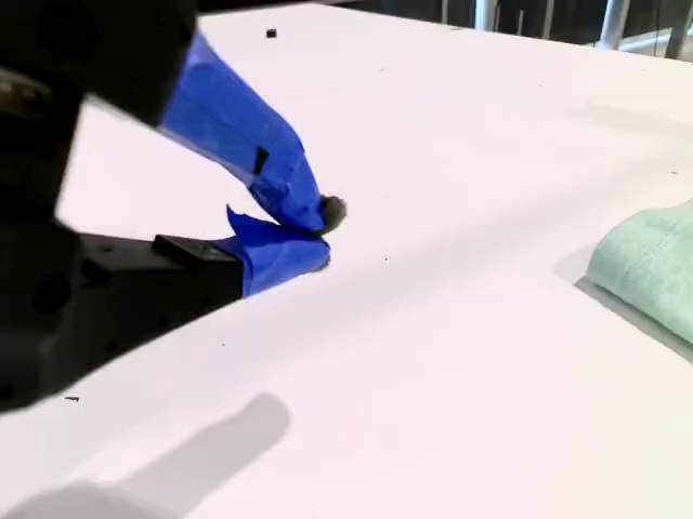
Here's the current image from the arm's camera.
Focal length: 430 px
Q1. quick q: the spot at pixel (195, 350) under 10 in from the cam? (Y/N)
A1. Y.

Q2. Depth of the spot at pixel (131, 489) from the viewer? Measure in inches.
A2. 3.8 in, roughly.

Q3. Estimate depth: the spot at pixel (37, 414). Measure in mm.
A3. Maybe 114 mm.

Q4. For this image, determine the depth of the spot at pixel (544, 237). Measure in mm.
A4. Its depth is about 157 mm.

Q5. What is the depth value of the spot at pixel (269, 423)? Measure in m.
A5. Maybe 0.106 m.

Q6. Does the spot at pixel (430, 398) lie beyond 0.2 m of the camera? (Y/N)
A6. N.

